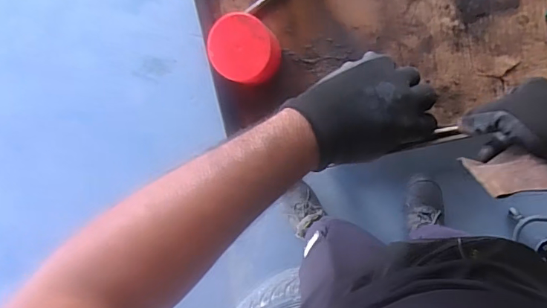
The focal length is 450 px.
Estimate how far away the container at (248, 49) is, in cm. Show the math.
Edge pixels: (206, 49), (281, 49)
True size ≈ 7.6 cm
Size in the image = 281 - 206 = 75 px
Depth = focal length × true size / size in the image = 450 × 7.6 / 75 = 45.6 cm
